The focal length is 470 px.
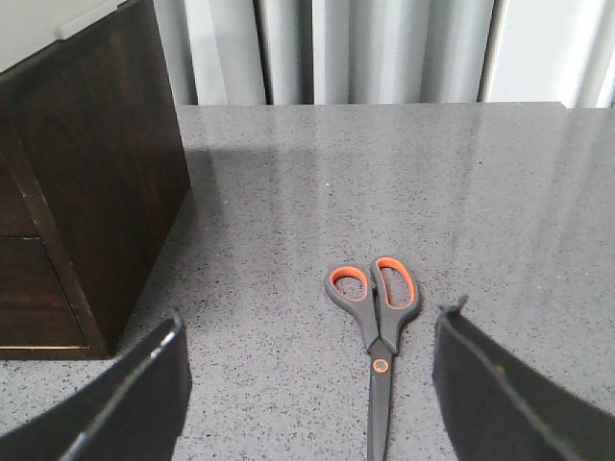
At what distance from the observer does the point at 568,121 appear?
25.77 inches

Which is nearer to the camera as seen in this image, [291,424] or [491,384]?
[491,384]

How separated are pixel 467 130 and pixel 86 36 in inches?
19.32

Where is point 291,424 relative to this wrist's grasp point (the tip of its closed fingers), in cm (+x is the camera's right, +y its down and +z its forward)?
(-1.3, 9.9, 18.5)

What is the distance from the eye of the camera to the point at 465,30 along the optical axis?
0.670 metres

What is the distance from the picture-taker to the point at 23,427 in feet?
0.231

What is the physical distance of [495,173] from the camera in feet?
1.807

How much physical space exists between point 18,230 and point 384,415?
24.7 cm

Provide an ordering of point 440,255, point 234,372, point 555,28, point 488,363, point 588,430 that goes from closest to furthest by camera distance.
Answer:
point 588,430 < point 488,363 < point 234,372 < point 440,255 < point 555,28

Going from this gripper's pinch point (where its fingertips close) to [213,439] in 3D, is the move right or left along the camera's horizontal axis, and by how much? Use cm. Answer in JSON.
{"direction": "left", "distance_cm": 6.2}

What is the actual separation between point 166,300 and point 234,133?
32.4cm

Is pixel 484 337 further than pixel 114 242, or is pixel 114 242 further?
pixel 114 242

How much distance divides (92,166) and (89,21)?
0.098 m

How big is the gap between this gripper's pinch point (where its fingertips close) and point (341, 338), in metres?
0.249

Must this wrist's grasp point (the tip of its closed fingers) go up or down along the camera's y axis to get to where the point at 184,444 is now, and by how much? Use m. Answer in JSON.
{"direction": "down", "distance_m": 0.107}

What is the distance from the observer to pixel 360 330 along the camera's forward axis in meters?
0.359

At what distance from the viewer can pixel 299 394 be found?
320mm

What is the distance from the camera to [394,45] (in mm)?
685

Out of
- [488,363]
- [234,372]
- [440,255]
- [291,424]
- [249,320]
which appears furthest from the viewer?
[440,255]

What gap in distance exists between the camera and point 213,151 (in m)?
0.618

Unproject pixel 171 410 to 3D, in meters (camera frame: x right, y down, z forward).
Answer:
(-0.029, 0.039, 0.098)

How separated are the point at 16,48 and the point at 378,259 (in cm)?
30.0

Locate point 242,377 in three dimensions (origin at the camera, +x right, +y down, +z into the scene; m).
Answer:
(-0.048, 0.111, 0.332)

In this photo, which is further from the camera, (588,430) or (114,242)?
(114,242)

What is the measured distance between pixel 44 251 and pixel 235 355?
147mm

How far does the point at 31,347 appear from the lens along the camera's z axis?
34.0cm

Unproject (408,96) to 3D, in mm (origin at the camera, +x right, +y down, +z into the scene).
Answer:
(152, -193, 736)
